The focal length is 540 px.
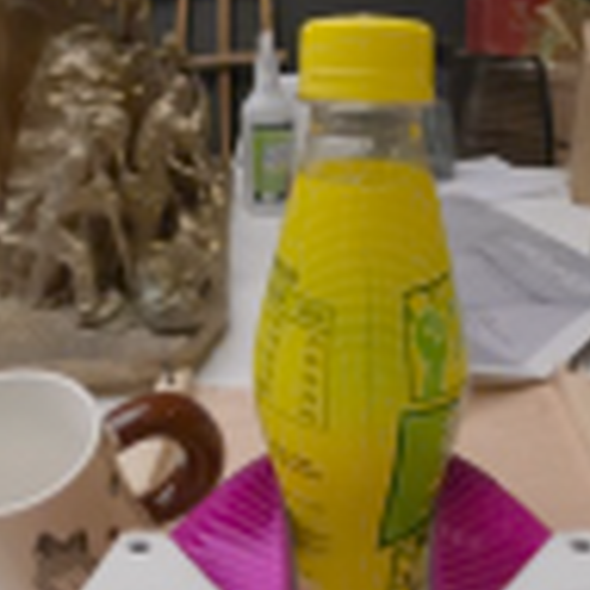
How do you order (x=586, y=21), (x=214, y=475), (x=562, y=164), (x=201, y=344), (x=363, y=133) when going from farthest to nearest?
(x=562, y=164) → (x=586, y=21) → (x=201, y=344) → (x=214, y=475) → (x=363, y=133)

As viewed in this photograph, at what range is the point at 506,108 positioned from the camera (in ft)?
5.53

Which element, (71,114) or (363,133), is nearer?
(363,133)

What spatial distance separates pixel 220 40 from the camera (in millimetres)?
2087

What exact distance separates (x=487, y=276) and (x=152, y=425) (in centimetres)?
37.6

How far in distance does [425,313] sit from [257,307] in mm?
394

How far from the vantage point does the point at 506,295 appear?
1.513ft

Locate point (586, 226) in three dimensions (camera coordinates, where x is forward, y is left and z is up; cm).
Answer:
(64.1, -38.3, 8.6)

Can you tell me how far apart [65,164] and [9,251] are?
0.394ft

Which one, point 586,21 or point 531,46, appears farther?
point 531,46

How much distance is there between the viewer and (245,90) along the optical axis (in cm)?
223.7

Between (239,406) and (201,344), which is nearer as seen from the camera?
(239,406)

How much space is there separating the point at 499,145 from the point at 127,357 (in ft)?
5.66

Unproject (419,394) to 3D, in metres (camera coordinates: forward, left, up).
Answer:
(0.101, -0.023, -0.019)

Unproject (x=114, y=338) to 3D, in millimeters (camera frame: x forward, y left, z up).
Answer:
(376, 130, -33)

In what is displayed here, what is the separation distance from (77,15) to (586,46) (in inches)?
27.97

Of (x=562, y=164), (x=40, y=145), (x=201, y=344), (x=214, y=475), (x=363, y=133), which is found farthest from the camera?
(x=562, y=164)

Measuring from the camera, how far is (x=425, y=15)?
6.736ft

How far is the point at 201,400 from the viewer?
1.202 feet

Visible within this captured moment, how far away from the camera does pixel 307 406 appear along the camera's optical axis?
10.4cm

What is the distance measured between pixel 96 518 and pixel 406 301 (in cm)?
14.3

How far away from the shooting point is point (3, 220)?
43.7 centimetres

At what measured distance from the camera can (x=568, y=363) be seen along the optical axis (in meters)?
0.39
